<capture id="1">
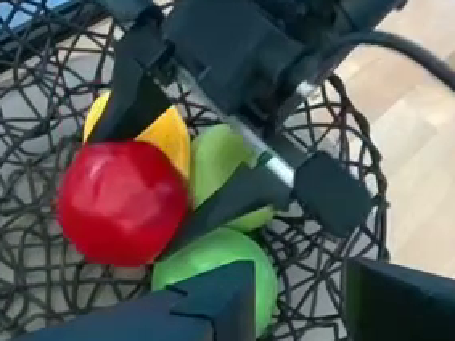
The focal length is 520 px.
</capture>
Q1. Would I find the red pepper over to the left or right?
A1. Left

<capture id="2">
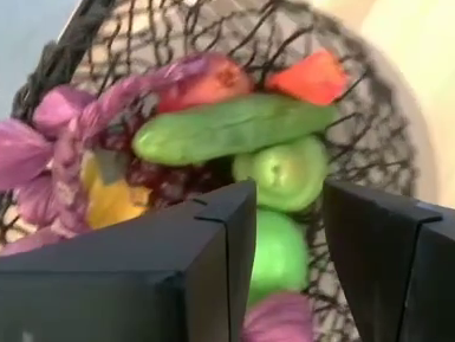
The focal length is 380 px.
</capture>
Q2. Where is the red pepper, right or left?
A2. Right

